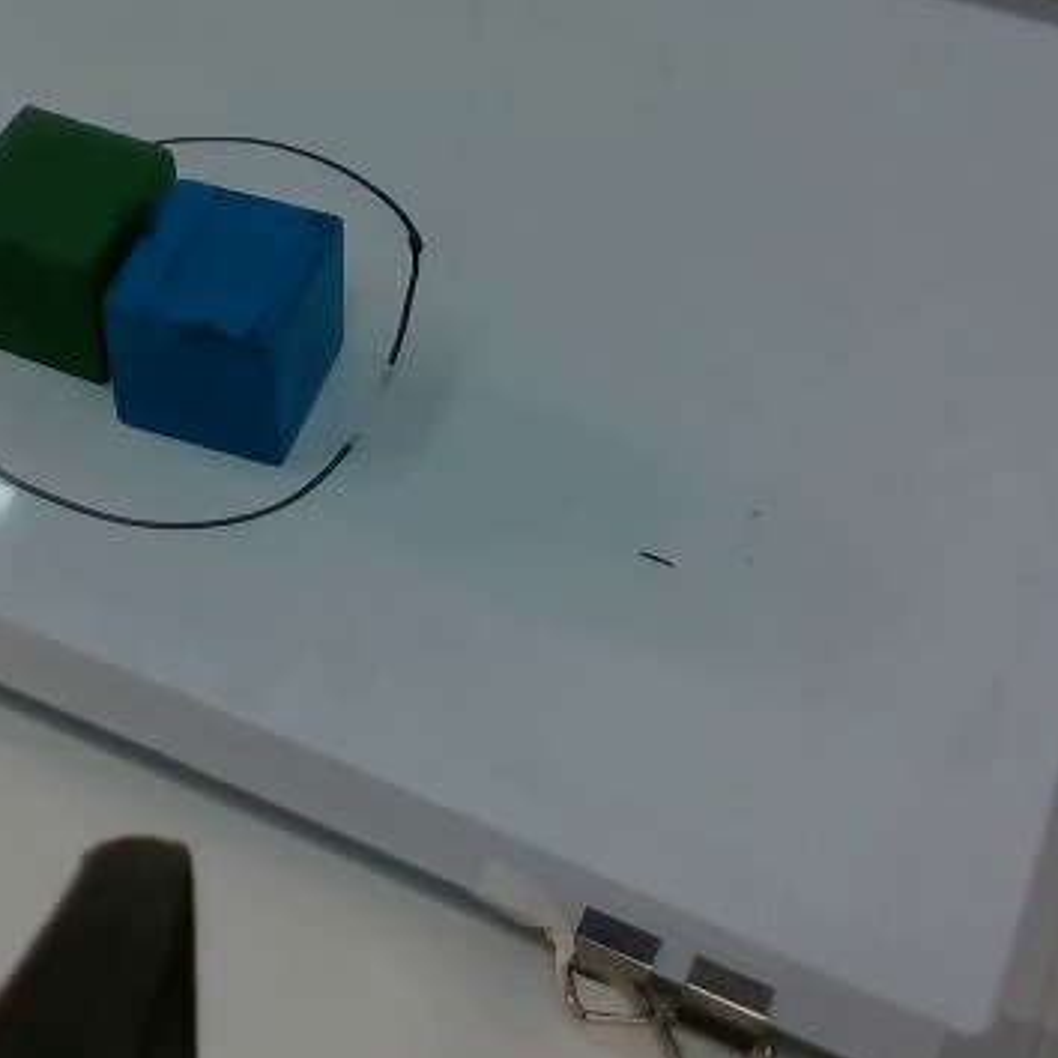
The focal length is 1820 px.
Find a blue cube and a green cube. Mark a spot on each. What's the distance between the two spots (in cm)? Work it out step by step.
Blue cube: pixel (225, 297), depth ≈ 45.8 cm
Green cube: pixel (40, 222), depth ≈ 48.2 cm
Difference in the image plane ≈ 5.4 cm
Depth difference = 48.2 − 45.8 = 2.4 cm
Distance = √(difference in the image plane² + depth difference²) = √(5.4² + 2.4²) = 5.9 cm
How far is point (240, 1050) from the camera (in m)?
0.387
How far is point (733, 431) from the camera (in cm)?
48.8
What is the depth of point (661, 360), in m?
0.506
